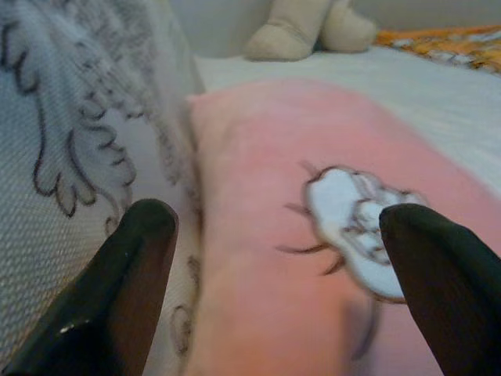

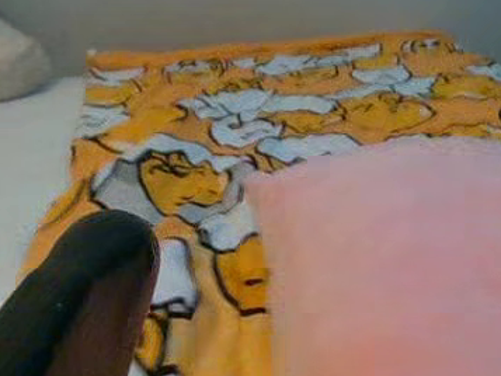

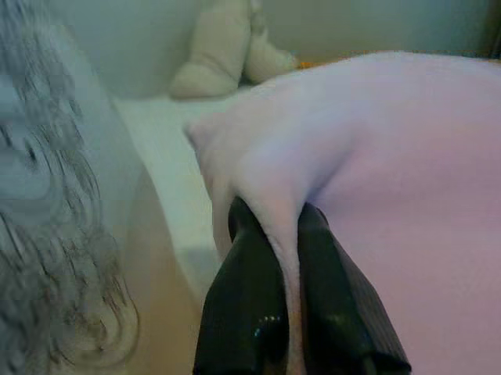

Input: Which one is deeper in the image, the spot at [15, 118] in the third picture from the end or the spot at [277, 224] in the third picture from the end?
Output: It's the spot at [277, 224] in the third picture from the end.
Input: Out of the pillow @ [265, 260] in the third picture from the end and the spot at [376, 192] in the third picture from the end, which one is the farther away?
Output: I think the spot at [376, 192] in the third picture from the end.
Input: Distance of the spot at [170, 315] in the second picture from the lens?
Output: 0.392 metres from the camera.
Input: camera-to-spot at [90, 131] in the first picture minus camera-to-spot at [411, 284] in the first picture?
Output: The spot at [90, 131] in the first picture is farther by 0.038 metres.
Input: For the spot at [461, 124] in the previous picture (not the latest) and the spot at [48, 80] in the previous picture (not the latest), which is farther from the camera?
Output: The spot at [48, 80] in the previous picture (not the latest) is farther.
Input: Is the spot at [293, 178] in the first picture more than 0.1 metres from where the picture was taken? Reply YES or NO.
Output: YES
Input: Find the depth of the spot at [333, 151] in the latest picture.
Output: Close to 0.107 metres.
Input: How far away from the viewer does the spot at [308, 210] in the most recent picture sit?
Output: I'd estimate 0.081 metres.
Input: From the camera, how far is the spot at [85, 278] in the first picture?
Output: Roughly 0.063 metres from the viewpoint.
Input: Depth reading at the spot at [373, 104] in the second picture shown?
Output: Maybe 0.874 metres.
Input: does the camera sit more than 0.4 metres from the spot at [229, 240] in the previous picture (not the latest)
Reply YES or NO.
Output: YES
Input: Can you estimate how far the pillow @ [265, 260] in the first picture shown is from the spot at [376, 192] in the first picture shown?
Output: It's about 0.080 metres.
